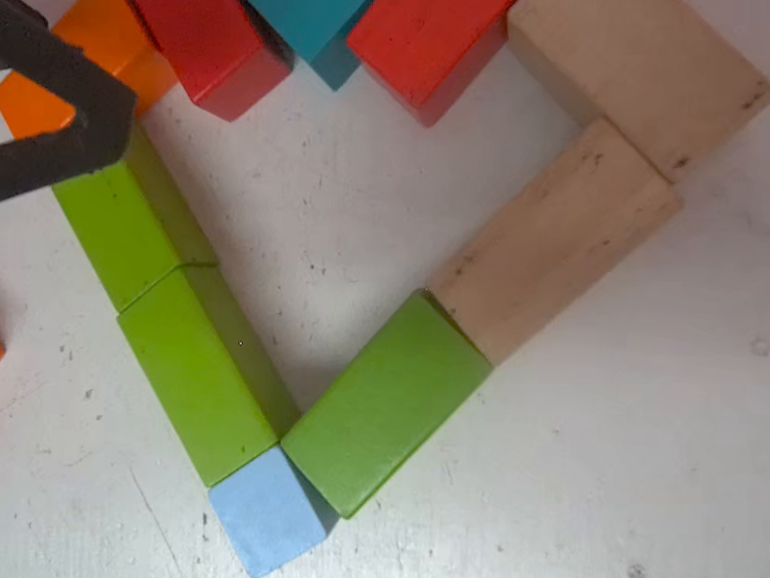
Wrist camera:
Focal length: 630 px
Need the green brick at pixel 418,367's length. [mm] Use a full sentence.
Taking its longest dimension, the green brick at pixel 418,367 measures about 62 millimeters.
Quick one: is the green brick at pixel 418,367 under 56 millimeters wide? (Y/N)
Y
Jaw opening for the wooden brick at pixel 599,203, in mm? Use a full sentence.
The span of the wooden brick at pixel 599,203 from edge to edge is 30 millimeters.
